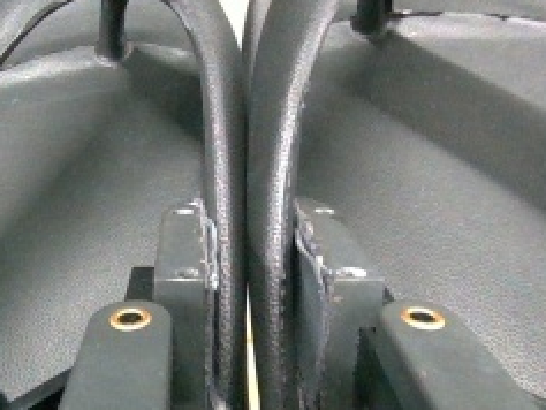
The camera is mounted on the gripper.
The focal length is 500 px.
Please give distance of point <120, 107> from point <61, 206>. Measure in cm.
4.3 centimeters.
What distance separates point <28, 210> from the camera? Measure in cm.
15.6 centimeters.
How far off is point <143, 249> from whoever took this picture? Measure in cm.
14.4 centimeters.
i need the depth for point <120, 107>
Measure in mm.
177 millimeters.
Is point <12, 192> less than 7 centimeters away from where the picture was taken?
No.
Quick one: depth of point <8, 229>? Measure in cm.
15.3 centimeters.
